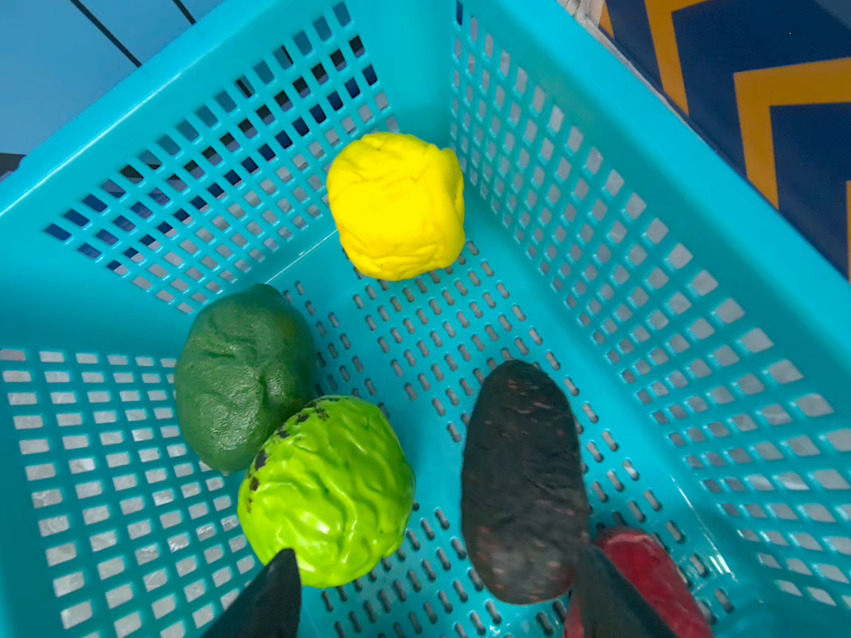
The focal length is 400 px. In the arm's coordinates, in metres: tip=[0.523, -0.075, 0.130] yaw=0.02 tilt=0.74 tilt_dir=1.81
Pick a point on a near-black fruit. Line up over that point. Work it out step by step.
Near-black fruit: pixel (523, 482)
Going straight down, the gripper lands at: (472, 529)
Gap right in the image ≈ 0.020 m
Gap up in the image ≈ 0.017 m
Image right, in the arm's axes = (cos(yaw), sin(yaw)) = (cos(0.02), sin(0.02)) = (1.000, 0.020)
Image up, in the arm's axes = (-sin(yaw), cos(yaw)) = (-0.020, 1.000)
Move = gap right × image right + gap up × image up = 0.020 × (1.000, 0.020) + 0.017 × (-0.020, 1.000) = (0.020, 0.017) m
Goal = tip + move = (0.523, -0.075) + (0.020, 0.017) = (0.543, -0.058) m
Distance to move = √(0.020² + 0.017²) = 0.026 m
Lined up before the move (within 0.02 m)? 0.026 ≥ 0.02, so no
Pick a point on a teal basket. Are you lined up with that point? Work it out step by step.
Teal basket: pixel (682, 304)
Going straight down, the gripper lands at: (472, 529)
Gap right in the image ≈ 0.077 m
Gap up in the image ≈ 0.073 m
Image right, in the arm's axes = (cos(yaw), sin(yaw)) = (cos(0.02), sin(0.02)) = (1.000, 0.020)
Image up, in the arm's axes = (-sin(yaw), cos(yaw)) = (-0.020, 1.000)
Move = gap right × image right + gap up × image up = 0.077 × (1.000, 0.020) + 0.073 × (-0.020, 1.000) = (0.076, 0.075) m
Goal = tip + move = (0.523, -0.075) + (0.076, 0.075) = (0.599, 0.000) m
Distance to move = √(0.076² + 0.075²) = 0.107 m
Lined up (within 0.02 m)? 0.107 ≥ 0.02, so no
